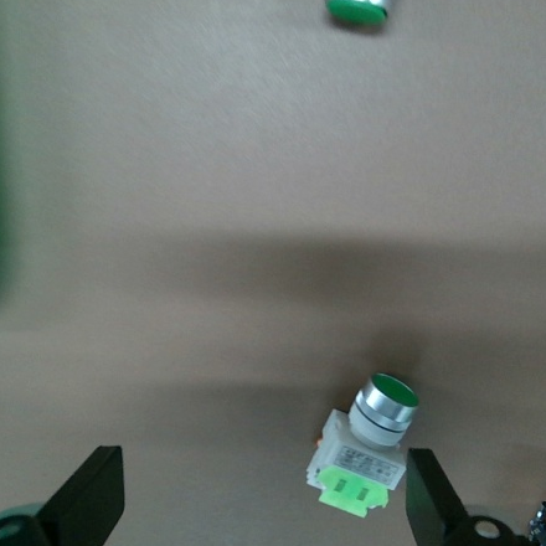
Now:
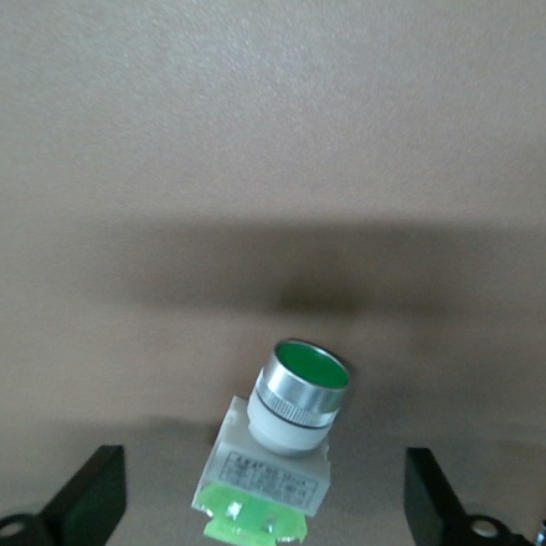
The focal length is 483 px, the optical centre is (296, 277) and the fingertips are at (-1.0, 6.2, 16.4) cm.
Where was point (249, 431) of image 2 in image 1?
[352, 432]
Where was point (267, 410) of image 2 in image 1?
[365, 418]
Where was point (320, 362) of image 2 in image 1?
[398, 388]
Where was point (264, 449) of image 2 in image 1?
[363, 444]
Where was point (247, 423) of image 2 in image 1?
[349, 427]
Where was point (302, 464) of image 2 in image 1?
[387, 455]
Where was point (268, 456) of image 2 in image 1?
[366, 449]
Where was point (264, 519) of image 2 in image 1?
[360, 491]
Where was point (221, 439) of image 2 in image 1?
[335, 437]
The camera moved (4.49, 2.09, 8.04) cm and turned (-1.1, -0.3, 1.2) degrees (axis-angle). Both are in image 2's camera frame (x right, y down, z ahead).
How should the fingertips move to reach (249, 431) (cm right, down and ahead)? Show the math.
Match in image 1: (352, 432)
Lens distortion: small
Without the rotation = (352, 432) rotated by (1.1, 0.3, -1.2) degrees = (357, 421)
Parallax in x = 357 − 249 = 108 px
Pixels from centre = 357 − 296 = 61 px
Depth = (focal length × move right − pixels from centre × move ahead) / parallax = (483 × 4.49 − 61 × 8.04) / 108 = (2168.67 − 490.44) / 108 = 1678.23 / 108 = 15.5 cm
Right of the camera = (x − centre x) × depth / focal length = (249 − 296) × 15.5 / 483 = -1.5 cm
Down from the camera = (y − centre y) × depth / focal length = (431 − 277) × 15.5 / 483 = 4.9 cm
Offset = (right, down, depth) − fingertips = (-1.5, 4.9, 15.5) − (-1.0, 6.2, 16.4) = (-0.5, -1.3, -0.9) cm
Would closing now pinch that exact spot? maybe
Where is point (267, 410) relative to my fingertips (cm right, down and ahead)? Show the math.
Match in image 1: (365, 418)
Lens distortion: small
Without the rotation = (365, 418) rotated by (1.1, 0.3, -1.2) degrees = (370, 407)
Parallax in x = 370 − 267 = 103 px
Pixels from centre = 370 − 296 = 74 px
Depth = (focal length × move right − pixels from centre × move ahead) / parallax = (483 × 4.49 − 74 × 8.04) / 103 = (2168.67 − 594.96) / 103 = 1573.71 / 103 = 15.3 cm
Right of the camera = (x − centre x) × depth / focal length = (267 − 296) × 15.3 / 483 = -0.9 cm
Down from the camera = (y − centre y) × depth / focal length = (410 − 277) × 15.3 / 483 = 4.2 cm
Offset = (right, down, depth) − fingertips = (-0.9, 4.2, 15.3) − (-1.0, 6.2, 16.4) = (0.1, -2.0, -1.1) cm
Would closing now pinch that exact spot? no
